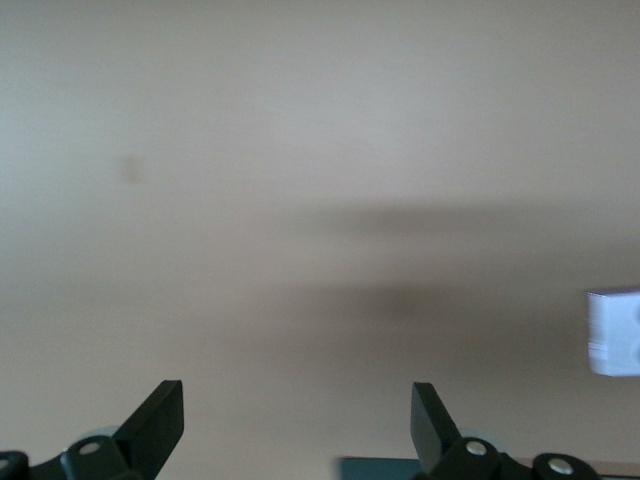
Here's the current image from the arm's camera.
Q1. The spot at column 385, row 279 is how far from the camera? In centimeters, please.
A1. About 41.0 centimeters.

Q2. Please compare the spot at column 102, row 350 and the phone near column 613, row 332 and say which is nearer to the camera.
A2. The phone near column 613, row 332.

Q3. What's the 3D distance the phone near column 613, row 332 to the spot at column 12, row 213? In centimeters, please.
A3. About 68.2 centimeters.

